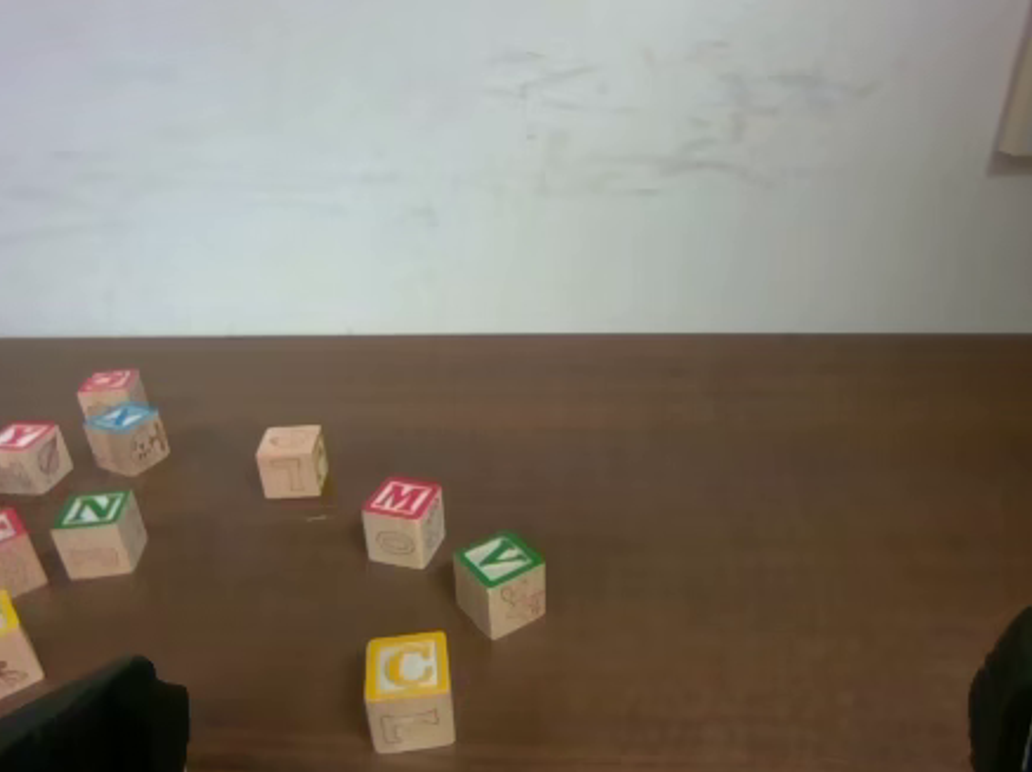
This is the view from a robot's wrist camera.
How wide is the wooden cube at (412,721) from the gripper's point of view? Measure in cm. 3.0 cm.
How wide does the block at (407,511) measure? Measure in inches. 1.5 in.
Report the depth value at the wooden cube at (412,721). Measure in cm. 28.2 cm.
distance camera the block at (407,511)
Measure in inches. 14.5 in.
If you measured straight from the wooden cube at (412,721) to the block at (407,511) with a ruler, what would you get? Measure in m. 0.111 m.
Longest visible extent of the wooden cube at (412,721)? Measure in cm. 4.2 cm.
